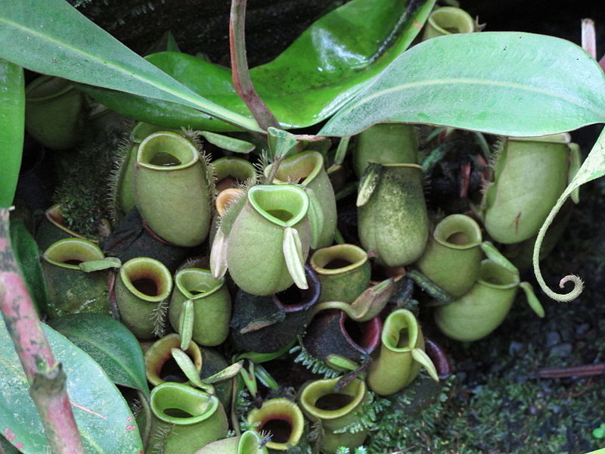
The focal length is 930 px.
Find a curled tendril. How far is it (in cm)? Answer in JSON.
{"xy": [536, 258], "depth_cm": 52.6}
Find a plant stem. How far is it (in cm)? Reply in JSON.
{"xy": [588, 37], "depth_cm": 60.6}
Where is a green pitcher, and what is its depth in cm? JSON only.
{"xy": [173, 189], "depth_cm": 62.0}
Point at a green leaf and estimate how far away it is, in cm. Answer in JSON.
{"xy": [107, 346], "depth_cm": 60.7}
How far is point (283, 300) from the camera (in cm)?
64.3
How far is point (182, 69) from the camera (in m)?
0.683
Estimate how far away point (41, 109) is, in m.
0.676
